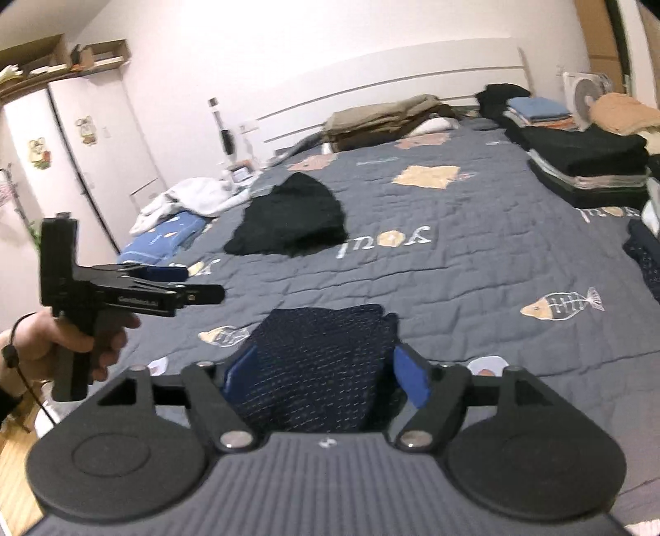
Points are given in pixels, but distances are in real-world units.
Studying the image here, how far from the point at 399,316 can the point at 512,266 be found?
214 millimetres

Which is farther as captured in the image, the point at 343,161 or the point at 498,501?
the point at 343,161

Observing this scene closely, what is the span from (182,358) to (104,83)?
2577mm

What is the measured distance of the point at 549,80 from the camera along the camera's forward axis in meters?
1.197

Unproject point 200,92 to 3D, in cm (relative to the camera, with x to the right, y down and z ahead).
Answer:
(-92.0, -134.2, 181.0)

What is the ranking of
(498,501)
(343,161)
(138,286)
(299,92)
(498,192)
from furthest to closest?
(299,92) → (343,161) → (498,192) → (138,286) → (498,501)

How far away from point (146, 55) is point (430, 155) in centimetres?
232.1

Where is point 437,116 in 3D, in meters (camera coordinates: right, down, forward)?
(0.572, -0.827, 1.355)

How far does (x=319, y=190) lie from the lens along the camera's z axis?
0.975 metres

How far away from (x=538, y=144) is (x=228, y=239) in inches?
37.31

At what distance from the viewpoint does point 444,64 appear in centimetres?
133.1

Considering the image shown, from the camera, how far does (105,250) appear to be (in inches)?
70.30

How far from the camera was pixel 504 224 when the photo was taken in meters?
0.544

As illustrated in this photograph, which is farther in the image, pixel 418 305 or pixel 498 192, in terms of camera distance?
pixel 498 192

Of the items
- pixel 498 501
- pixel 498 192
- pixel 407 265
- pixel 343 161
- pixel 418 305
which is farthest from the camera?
pixel 343 161

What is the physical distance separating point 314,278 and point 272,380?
29.9 centimetres

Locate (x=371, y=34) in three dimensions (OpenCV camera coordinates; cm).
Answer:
(25.8, -140.3, 136.0)

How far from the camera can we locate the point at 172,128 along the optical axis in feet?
6.649

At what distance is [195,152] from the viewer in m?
2.129

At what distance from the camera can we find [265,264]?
70.8 cm

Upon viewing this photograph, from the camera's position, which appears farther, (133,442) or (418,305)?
(418,305)

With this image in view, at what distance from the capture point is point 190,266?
0.831 m

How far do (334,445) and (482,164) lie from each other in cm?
102.4
